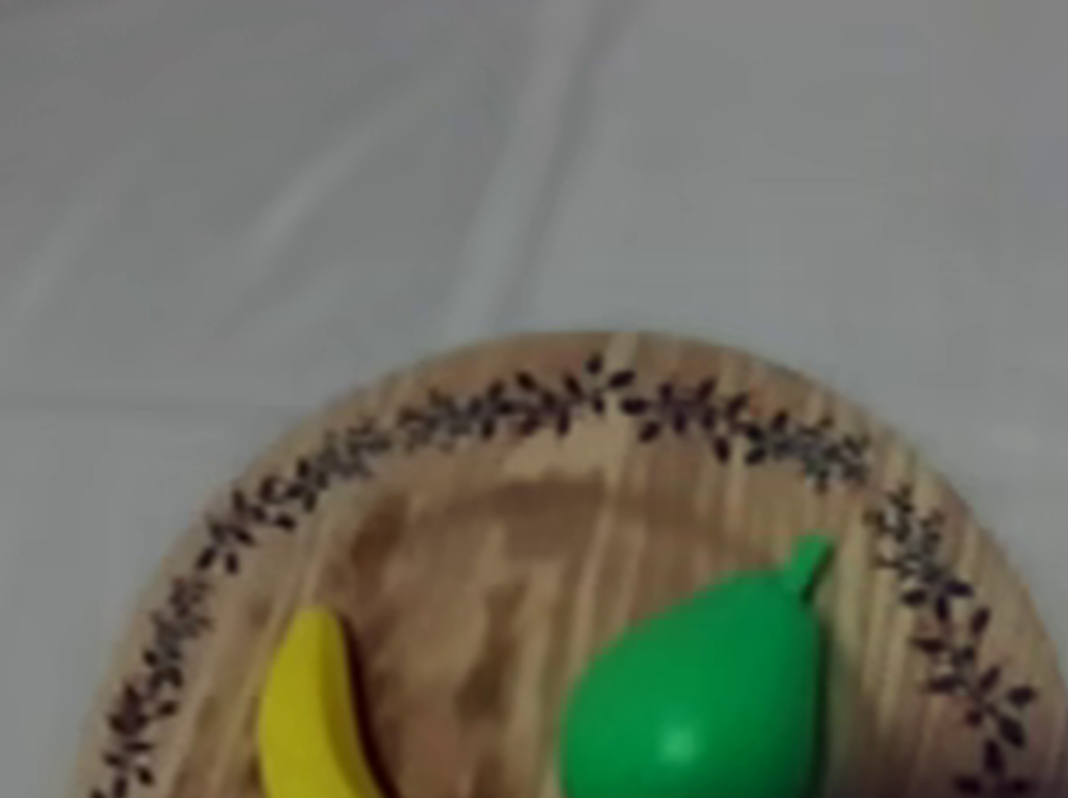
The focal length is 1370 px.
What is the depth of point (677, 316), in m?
0.42
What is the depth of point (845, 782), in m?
0.35
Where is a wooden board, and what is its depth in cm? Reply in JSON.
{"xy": [565, 470], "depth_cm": 39.7}
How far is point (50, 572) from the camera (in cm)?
43.8
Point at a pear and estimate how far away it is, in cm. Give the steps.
Pixel: (698, 701)
Opposite edges: (572, 691), (821, 691)
Size in pixels = 821 - 572 = 249 px
Actual size ≈ 6.0 cm
Distance from the camera = focal length · actual size / size in pixels = 1370 · 6.0 / 249 = 33.0 cm
